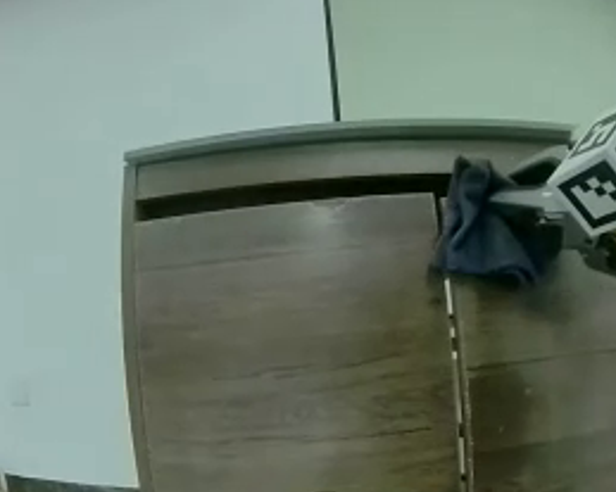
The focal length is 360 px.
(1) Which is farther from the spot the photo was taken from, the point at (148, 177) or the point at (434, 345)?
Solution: point at (148, 177)
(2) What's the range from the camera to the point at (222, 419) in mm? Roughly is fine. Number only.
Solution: 358
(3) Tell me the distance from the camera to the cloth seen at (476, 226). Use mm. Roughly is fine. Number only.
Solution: 374
